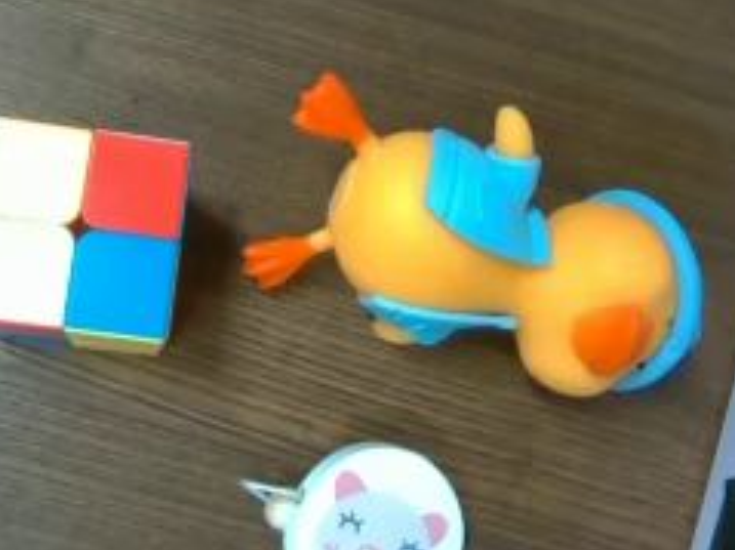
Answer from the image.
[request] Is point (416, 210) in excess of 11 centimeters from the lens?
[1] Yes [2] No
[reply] [1] Yes
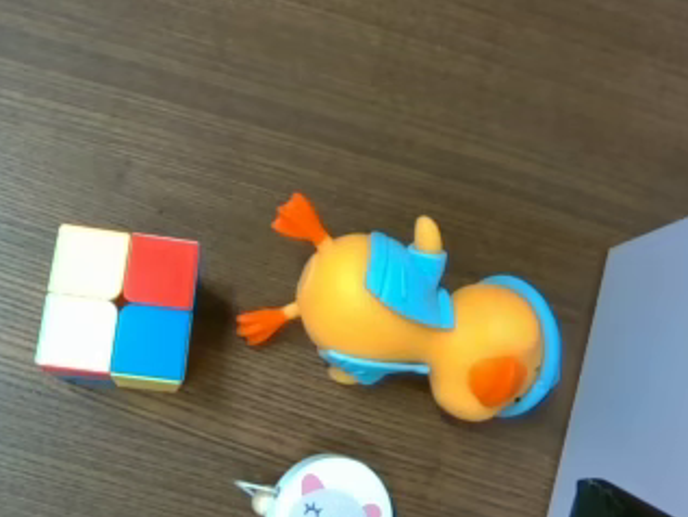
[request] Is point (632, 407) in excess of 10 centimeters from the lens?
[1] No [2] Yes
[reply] [2] Yes
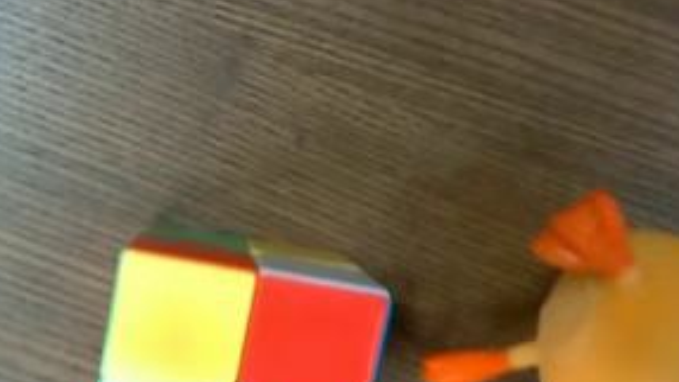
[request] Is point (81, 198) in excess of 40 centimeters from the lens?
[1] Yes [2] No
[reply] [2] No
